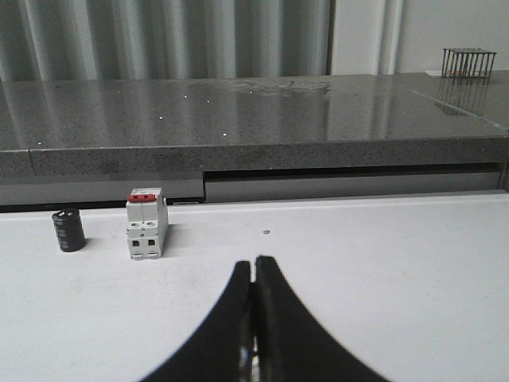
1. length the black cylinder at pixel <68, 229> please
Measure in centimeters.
5.2
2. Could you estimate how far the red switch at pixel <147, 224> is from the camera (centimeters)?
45.6
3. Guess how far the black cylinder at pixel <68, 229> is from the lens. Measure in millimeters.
470
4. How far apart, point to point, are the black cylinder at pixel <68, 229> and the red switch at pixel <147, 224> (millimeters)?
98
